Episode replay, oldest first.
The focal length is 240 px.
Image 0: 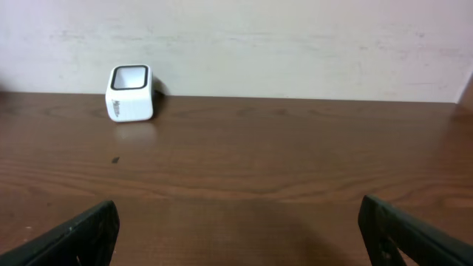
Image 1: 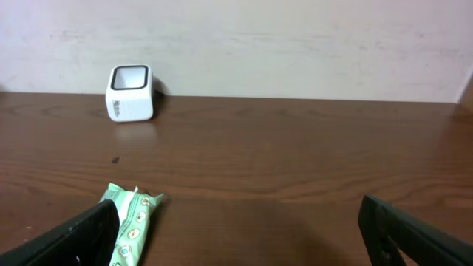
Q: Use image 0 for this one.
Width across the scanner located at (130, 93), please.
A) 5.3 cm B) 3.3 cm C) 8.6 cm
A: C
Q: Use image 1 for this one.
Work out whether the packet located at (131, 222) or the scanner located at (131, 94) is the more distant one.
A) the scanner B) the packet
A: A
